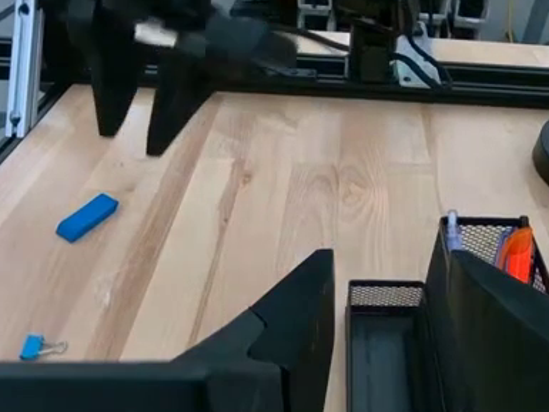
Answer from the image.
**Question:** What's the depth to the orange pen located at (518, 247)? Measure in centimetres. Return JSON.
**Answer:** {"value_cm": 22.8}

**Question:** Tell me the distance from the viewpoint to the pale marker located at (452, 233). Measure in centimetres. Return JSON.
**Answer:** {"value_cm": 25.5}

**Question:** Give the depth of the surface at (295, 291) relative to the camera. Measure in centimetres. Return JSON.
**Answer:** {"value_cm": 8.2}

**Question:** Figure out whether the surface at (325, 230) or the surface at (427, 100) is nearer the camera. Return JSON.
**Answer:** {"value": "surface at (325, 230)"}

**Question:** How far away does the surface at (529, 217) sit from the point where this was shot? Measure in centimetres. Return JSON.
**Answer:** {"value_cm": 39.0}

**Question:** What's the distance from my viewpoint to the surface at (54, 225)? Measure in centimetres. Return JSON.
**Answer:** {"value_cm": 41.5}

